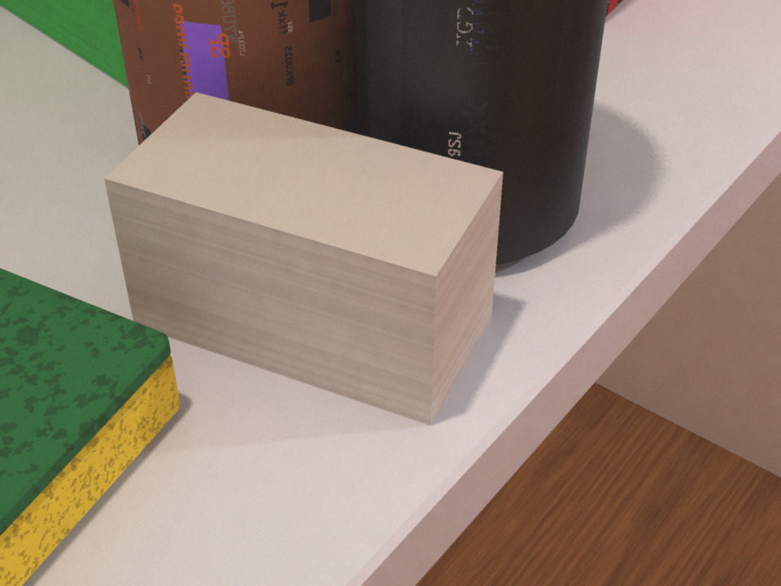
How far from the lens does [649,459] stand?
1354 mm

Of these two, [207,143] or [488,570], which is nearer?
[207,143]

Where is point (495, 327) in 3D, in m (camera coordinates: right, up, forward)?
(0.029, -0.010, 0.326)

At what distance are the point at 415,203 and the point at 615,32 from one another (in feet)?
0.65

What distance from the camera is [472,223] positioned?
0.920ft

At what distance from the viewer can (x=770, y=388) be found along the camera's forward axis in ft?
4.17

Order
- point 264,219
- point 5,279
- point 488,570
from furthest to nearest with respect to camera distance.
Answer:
point 488,570, point 5,279, point 264,219

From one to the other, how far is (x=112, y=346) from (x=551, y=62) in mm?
132

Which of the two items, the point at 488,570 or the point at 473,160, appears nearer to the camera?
the point at 473,160

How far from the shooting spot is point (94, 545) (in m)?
0.27

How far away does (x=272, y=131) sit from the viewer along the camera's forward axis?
1.009 ft

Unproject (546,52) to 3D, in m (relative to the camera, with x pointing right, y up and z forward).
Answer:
(0.040, 0.061, 0.294)

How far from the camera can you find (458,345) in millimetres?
302

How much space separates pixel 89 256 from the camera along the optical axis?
0.35 meters

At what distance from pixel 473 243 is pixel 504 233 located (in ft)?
0.15

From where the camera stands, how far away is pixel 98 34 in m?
0.41

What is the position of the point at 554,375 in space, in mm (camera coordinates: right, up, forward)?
(45, -22, 315)

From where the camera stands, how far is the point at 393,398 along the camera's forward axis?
298 millimetres

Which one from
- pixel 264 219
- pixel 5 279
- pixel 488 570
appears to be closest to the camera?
pixel 264 219

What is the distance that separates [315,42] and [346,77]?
0.02m

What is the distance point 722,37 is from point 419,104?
0.19m

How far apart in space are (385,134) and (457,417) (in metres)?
0.08

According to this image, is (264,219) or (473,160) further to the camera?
(473,160)
